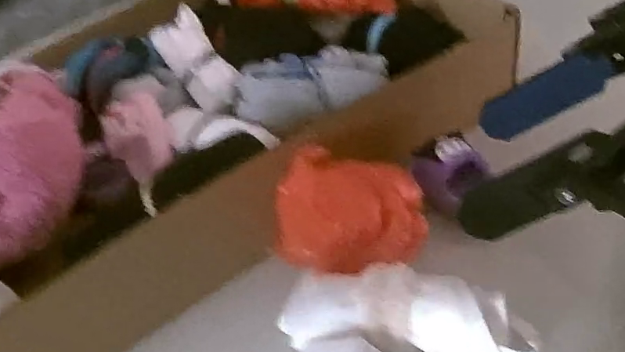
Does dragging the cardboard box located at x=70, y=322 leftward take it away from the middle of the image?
yes
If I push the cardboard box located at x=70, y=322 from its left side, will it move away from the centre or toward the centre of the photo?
toward the centre
